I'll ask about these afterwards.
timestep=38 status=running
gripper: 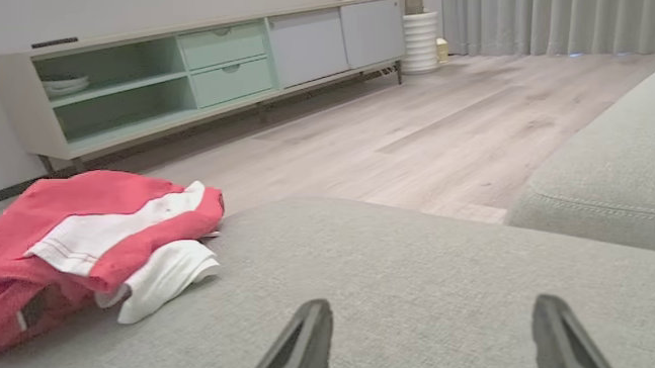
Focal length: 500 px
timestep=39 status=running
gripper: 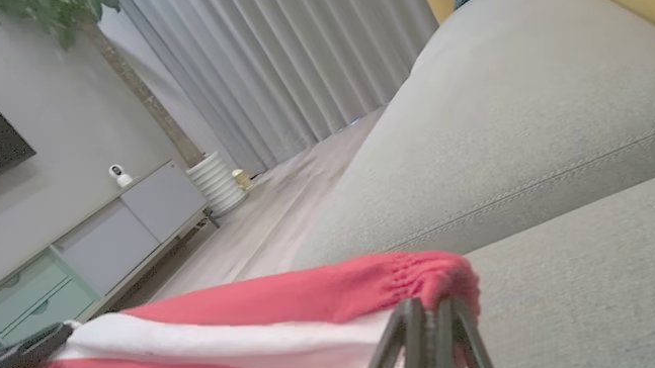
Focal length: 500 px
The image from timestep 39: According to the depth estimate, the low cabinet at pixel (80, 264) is 2.45 m from the camera.
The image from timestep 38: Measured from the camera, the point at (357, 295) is 0.31 m away.
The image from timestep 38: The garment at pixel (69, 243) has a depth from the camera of 0.35 m.
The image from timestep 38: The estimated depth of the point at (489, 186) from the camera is 1.44 m.
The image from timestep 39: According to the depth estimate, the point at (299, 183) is 2.99 m from the camera.
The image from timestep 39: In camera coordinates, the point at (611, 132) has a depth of 0.43 m.
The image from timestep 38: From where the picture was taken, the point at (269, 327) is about 0.30 m away.
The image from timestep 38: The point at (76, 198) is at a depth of 0.43 m.
